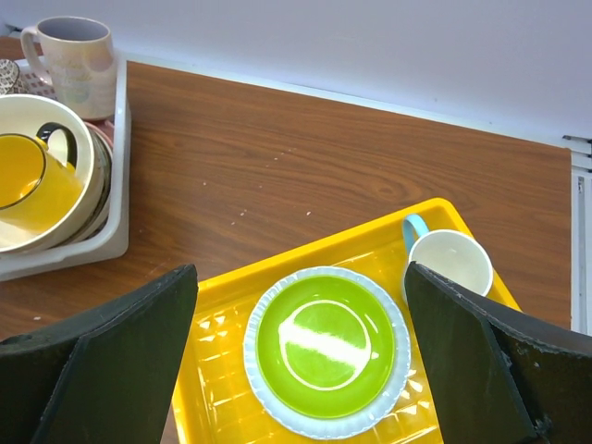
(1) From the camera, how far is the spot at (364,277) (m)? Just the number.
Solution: 0.425
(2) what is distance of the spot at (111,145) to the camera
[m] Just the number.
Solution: 0.518
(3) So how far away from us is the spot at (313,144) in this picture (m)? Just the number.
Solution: 0.576
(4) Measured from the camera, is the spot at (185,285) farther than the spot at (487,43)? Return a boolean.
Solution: false
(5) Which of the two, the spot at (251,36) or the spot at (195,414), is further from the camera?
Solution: spot at (251,36)
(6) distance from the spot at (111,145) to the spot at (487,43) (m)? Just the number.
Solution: 0.547
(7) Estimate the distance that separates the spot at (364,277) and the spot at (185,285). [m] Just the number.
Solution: 0.315
